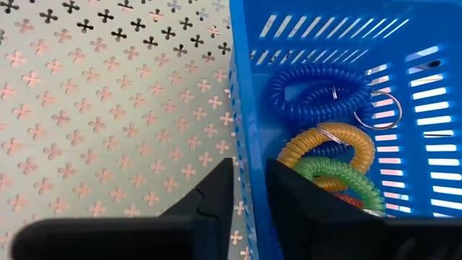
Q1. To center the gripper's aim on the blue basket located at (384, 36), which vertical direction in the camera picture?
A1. Up

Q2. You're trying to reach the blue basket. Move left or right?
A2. Right

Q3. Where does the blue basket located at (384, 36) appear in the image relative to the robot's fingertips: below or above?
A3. Above

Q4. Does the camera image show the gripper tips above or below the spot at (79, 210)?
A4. Above

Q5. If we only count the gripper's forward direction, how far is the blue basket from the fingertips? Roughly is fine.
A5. 5 centimetres

